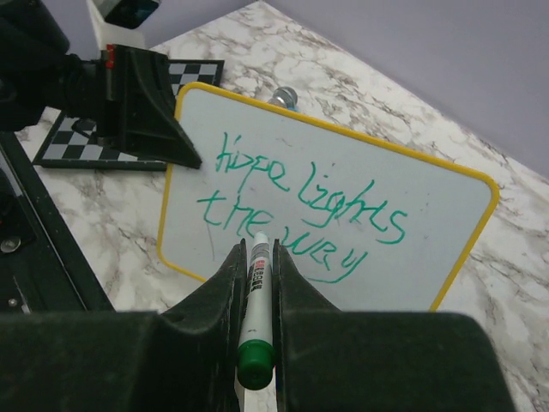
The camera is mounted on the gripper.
Operator: Which is farther away in this picture, pixel (262, 179) or pixel (21, 325)?
Robot: Pixel (262, 179)
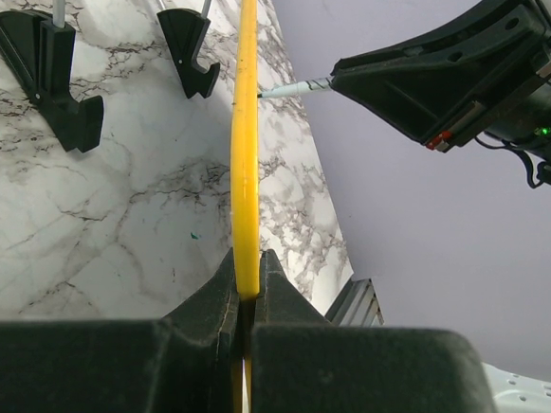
Operator: Which is farther away in this picture, pixel (511, 342) or pixel (17, 39)?
Robot: Pixel (511, 342)
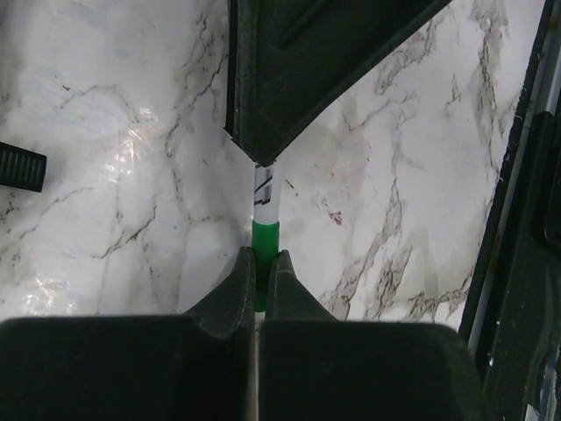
Operator: Which is farther away in this picture, pixel (344, 229) or pixel (537, 111)?
Robot: Pixel (537, 111)
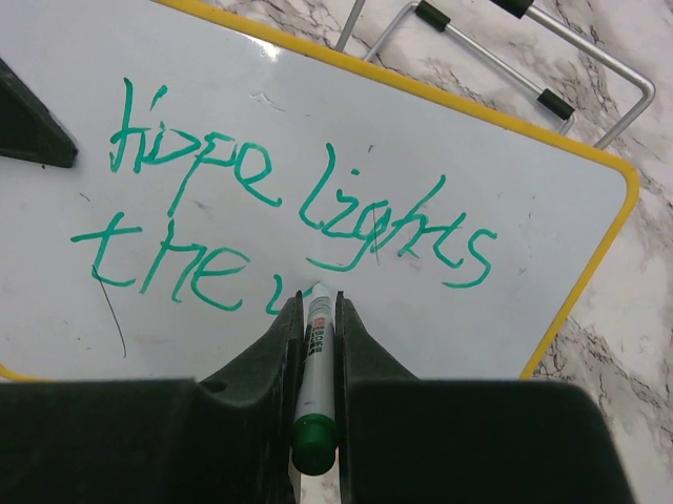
Operator: Which is farther away in this picture, pixel (264, 288) or pixel (640, 316)?
Robot: Pixel (640, 316)
